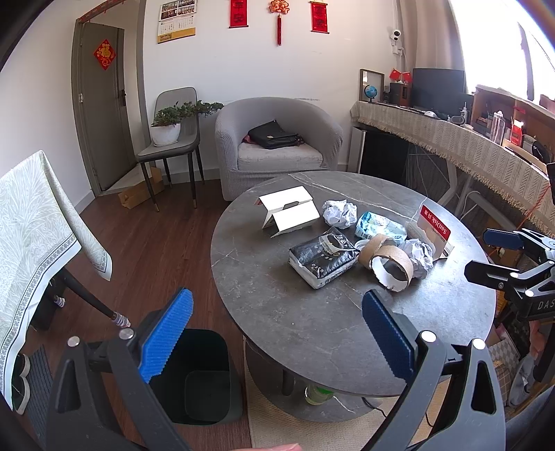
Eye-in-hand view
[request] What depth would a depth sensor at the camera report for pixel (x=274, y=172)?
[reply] 113.6 cm.
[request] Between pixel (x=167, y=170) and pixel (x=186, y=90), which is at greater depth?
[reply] Pixel (x=167, y=170).
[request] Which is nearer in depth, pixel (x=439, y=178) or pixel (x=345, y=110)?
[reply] Pixel (x=439, y=178).
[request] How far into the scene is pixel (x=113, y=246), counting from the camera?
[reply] 104.8 cm.
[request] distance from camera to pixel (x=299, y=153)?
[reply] 114.7 cm.
